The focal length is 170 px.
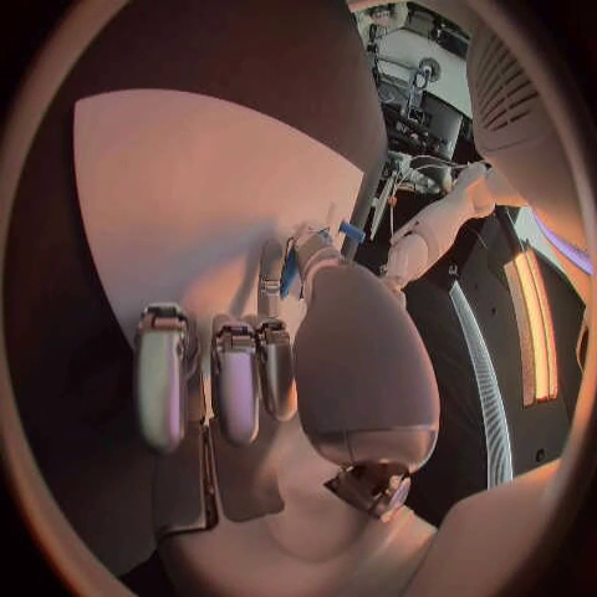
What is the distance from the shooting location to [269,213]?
0.114 meters

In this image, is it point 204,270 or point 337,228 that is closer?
point 204,270

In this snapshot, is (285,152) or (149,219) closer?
(149,219)

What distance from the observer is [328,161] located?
155 millimetres

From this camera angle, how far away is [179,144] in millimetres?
46

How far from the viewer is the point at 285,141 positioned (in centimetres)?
9.3

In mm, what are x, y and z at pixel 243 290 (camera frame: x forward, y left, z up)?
(124, 39, 4)

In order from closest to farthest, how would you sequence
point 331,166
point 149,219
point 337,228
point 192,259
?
point 149,219, point 192,259, point 331,166, point 337,228

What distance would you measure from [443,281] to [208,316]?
134.64 inches

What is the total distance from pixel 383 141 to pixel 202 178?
0.550 m

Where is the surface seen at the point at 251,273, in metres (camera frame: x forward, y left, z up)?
(0.126, 0.033, 0.015)

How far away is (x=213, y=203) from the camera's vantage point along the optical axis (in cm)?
7.3

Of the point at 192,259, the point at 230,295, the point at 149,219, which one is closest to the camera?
the point at 149,219

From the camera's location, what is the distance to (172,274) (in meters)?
0.068

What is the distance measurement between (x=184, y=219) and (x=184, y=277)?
0.024 m

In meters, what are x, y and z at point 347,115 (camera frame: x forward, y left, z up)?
(0.145, -0.061, 0.169)

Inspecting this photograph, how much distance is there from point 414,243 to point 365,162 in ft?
0.630

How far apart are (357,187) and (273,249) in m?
0.260

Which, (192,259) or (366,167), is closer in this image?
(192,259)

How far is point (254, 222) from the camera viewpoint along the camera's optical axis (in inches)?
4.12

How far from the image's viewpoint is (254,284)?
0.445 feet

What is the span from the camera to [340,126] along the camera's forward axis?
0.143 metres

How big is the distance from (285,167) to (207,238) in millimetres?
69
